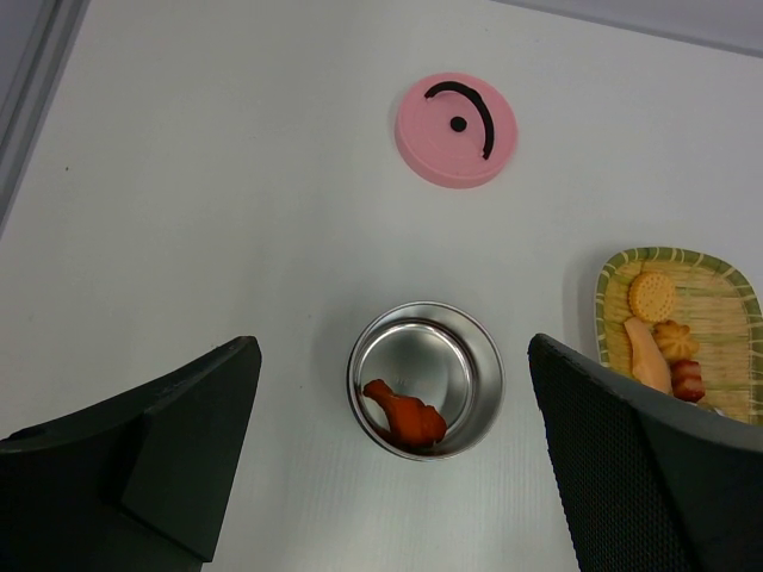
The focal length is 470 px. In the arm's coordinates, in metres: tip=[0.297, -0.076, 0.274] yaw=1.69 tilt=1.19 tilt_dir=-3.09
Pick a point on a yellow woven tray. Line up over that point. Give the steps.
Yellow woven tray: at (719, 306)
Where the gripper would land: (350, 399)
Gap right in the picture ≈ 0.353 m
Gap up in the picture ≈ 0.092 m
Picture right, in the arm's axes = (cos(yaw), sin(yaw)) = (cos(1.69), sin(1.69)) = (-0.119, 0.993)
Picture up, in the arm's axes = (-sin(yaw), cos(yaw)) = (-0.993, -0.119)
Move = gap right * picture right + gap up * picture up = 0.353 * (-0.119, 0.993) + 0.092 * (-0.993, -0.119) = (-0.133, 0.340) m
Goal = tip + move = (0.297, -0.076) + (-0.133, 0.340) = (0.164, 0.264) m
Length of the move = sqrt((-0.133)^2 + 0.340^2) = 0.365 m
Lined up before moving (within 0.02 m)? 0.365 >= 0.02, so no
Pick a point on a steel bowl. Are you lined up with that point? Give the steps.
Steel bowl: at (427, 348)
Where the gripper would land: (350, 399)
Gap right in the picture ≈ 0.068 m
Gap up in the picture ≈ 0.046 m
Picture right, in the arm's axes = (cos(yaw), sin(yaw)) = (cos(1.69), sin(1.69)) = (-0.119, 0.993)
Picture up, in the arm's axes = (-sin(yaw), cos(yaw)) = (-0.993, -0.119)
Move = gap right * picture right + gap up * picture up = 0.068 * (-0.119, 0.993) + 0.046 * (-0.993, -0.119) = (-0.054, 0.062) m
Goal = tip + move = (0.297, -0.076) + (-0.054, 0.062) = (0.243, -0.014) m
Length of the move = sqrt((-0.054)^2 + 0.062^2) = 0.082 m
Lined up (within 0.02 m)? 0.082 >= 0.02, so no
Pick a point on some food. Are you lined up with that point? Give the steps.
Food: at (652, 291)
Where the gripper would land: (350, 399)
Gap right in the picture ≈ 0.281 m
Gap up in the picture ≈ 0.102 m
Picture right, in the arm's axes = (cos(yaw), sin(yaw)) = (cos(1.69), sin(1.69)) = (-0.119, 0.993)
Picture up, in the arm's axes = (-sin(yaw), cos(yaw)) = (-0.993, -0.119)
Move = gap right * picture right + gap up * picture up = 0.281 * (-0.119, 0.993) + 0.102 * (-0.993, -0.119) = (-0.135, 0.267) m
Goal = tip + move = (0.297, -0.076) + (-0.135, 0.267) = (0.162, 0.191) m
Length of the move = sqrt((-0.135)^2 + 0.267^2) = 0.299 m
Lined up (within 0.02 m)? 0.299 >= 0.02, so no
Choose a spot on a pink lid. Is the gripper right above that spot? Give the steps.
Pink lid: at (454, 125)
Where the gripper would land: (350, 399)
Gap right in the picture ≈ 0.098 m
Gap up in the picture ≈ 0.266 m
Picture right, in the arm's axes = (cos(yaw), sin(yaw)) = (cos(1.69), sin(1.69)) = (-0.119, 0.993)
Picture up, in the arm's axes = (-sin(yaw), cos(yaw)) = (-0.993, -0.119)
Move = gap right * picture right + gap up * picture up = 0.098 * (-0.119, 0.993) + 0.266 * (-0.993, -0.119) = (-0.276, 0.066) m
Goal = tip + move = (0.297, -0.076) + (-0.276, 0.066) = (0.021, -0.010) m
Length of the move = sqrt((-0.276)^2 + 0.066^2) = 0.284 m
Lined up (within 0.02 m)? 0.284 >= 0.02, so no
